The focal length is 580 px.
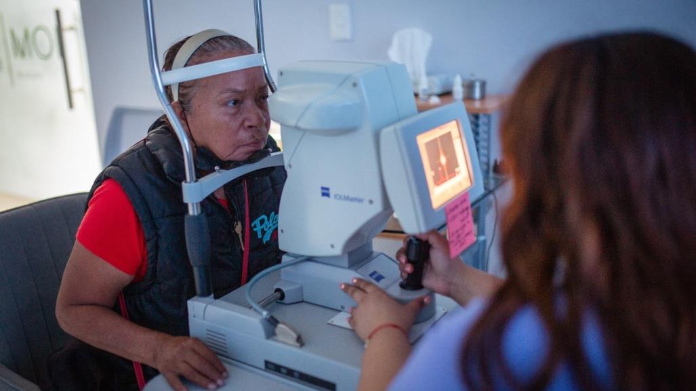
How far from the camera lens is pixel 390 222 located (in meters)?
1.97

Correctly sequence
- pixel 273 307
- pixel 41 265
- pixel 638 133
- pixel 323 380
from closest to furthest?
pixel 638 133, pixel 323 380, pixel 273 307, pixel 41 265

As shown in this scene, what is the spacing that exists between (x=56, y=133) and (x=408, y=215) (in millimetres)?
3947

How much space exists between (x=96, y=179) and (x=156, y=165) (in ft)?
0.41

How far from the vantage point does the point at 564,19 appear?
2.16 metres

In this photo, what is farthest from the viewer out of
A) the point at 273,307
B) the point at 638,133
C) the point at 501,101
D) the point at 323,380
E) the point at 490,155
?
the point at 490,155

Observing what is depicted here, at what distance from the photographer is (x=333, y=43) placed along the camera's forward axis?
101 inches

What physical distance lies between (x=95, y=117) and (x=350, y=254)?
296 centimetres

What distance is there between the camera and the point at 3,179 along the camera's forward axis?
4.60m

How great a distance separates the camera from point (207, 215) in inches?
46.2

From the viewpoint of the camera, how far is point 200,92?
1.19 m

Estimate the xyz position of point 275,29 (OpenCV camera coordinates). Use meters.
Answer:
(-0.34, -0.77, 2.67)

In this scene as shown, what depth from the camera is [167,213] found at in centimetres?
113

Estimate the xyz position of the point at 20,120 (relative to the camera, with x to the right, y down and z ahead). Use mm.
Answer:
(-2443, -562, 4301)

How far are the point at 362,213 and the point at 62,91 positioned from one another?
3.76m

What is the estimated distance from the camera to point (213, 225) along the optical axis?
46.9 inches

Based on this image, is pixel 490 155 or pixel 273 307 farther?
pixel 490 155

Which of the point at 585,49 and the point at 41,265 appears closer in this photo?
the point at 585,49

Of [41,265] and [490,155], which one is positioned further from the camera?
[490,155]

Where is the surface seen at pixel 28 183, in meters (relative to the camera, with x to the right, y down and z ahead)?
(-2.45, -0.09, 4.41)

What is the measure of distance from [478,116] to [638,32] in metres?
1.61

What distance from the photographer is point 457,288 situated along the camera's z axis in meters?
0.99

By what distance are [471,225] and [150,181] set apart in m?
0.62
